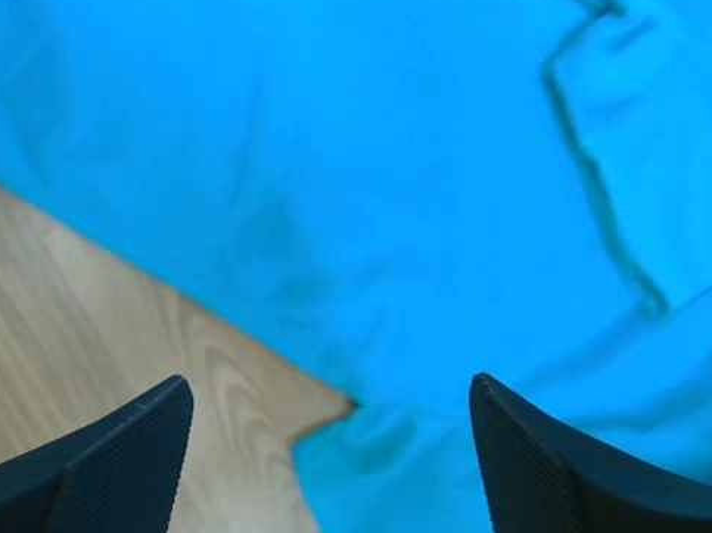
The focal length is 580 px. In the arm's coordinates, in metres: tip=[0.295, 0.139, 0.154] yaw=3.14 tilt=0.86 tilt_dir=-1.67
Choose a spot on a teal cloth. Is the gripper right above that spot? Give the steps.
Teal cloth: pixel (319, 140)
Spot straight below the gripper: (307, 347)
Offset right in the picture ≈ 0.006 m
Offset up in the picture ≈ 0.101 m
Picture right, in the arm's axes = (cos(yaw), sin(yaw)) = (cos(3.14), sin(3.14)) = (-1.000, 0.002)
Picture up, in the arm's axes = (-sin(yaw), cos(yaw)) = (-0.002, -1.000)
Move = offset right × picture right + offset up × picture up = 0.006 × (-1.000, 0.002) + 0.101 × (-0.002, -1.000) = (-0.006, -0.101) m
Goal = tip + move = (0.295, 0.139) + (-0.006, -0.101) = (0.289, 0.038) m
Distance to move = √((-0.006)² + (-0.101)²) = 0.101 m
Lined up (within 0.02 m)? 0.101 ≥ 0.02, so no
